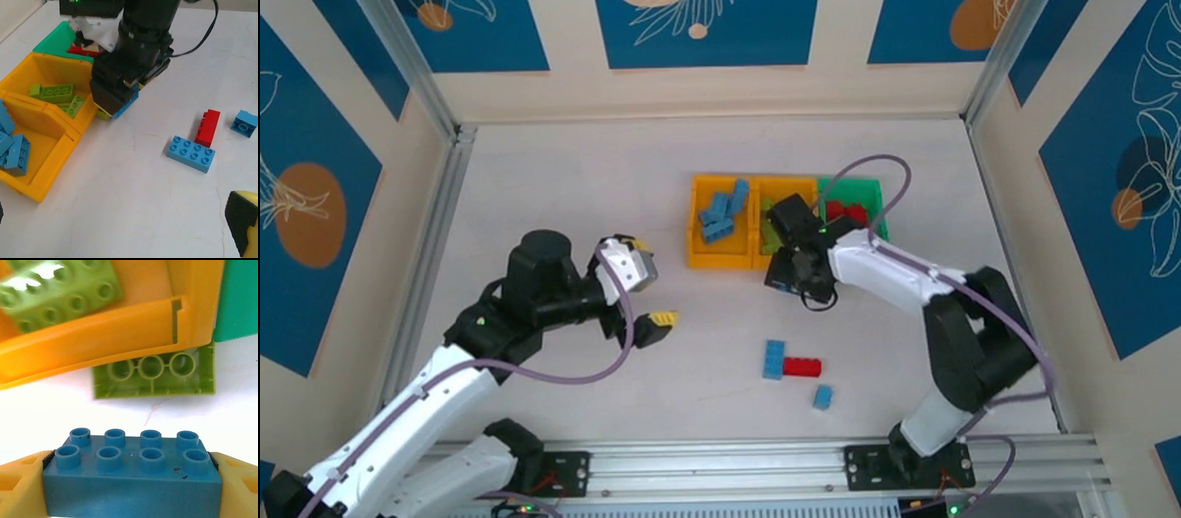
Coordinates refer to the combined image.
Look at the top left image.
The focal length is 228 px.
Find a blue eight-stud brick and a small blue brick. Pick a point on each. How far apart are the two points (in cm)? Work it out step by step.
Blue eight-stud brick: pixel (190, 153), depth ≈ 33.6 cm
Small blue brick: pixel (245, 123), depth ≈ 35.0 cm
Difference across the image ≈ 10.1 cm
Depth difference = 35.0 − 33.6 = 1.4 cm
Straight-line distance = √(difference across the image² + depth difference²) = √(10.1² + 1.4²) = 10.2 cm
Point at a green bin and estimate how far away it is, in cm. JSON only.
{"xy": [56, 41], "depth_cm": 50.5}
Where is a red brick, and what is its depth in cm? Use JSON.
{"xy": [207, 127], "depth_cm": 34.7}
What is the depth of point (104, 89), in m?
0.301
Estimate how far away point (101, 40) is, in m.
0.298
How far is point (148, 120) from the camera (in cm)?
40.9
